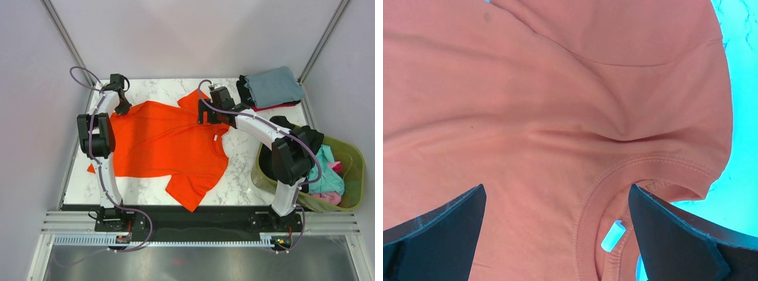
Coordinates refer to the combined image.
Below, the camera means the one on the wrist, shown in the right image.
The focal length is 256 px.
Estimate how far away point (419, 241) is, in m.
0.08
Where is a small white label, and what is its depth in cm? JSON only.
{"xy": [613, 236], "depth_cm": 22.0}
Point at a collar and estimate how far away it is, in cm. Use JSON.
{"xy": [603, 197], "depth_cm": 25.0}
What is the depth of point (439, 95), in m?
0.28
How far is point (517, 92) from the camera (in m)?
0.26
